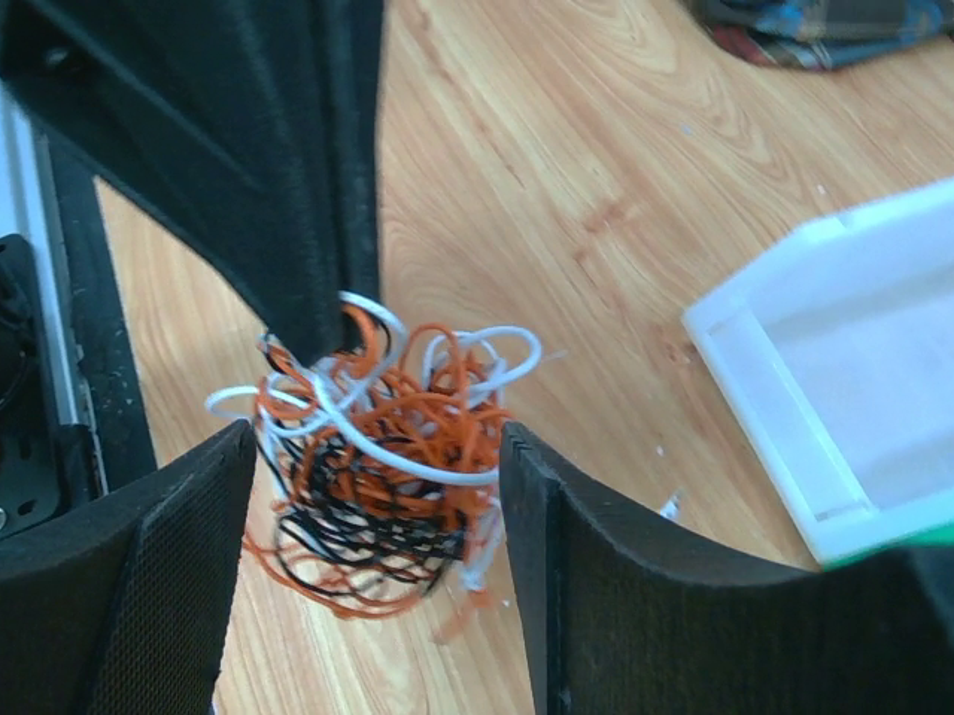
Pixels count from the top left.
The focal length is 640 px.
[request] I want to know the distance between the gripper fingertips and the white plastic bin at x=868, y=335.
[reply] roughly 288 mm
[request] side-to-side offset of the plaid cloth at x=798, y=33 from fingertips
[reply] right 243 mm
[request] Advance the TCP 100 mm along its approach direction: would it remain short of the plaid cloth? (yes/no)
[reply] yes
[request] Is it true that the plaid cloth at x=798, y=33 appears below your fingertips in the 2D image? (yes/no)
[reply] no
